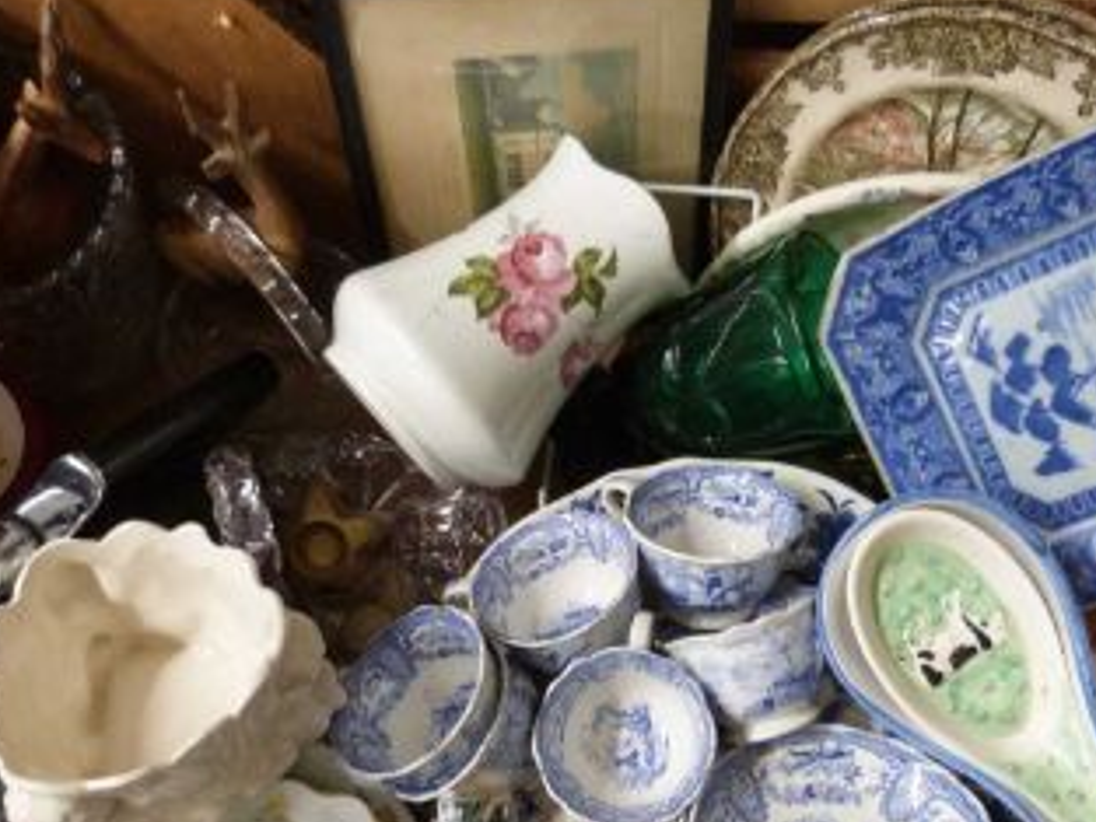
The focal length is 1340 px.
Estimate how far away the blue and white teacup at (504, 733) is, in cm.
77.0
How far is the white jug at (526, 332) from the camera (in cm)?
82.1
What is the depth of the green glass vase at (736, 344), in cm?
85.3
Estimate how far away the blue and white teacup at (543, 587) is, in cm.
80.9
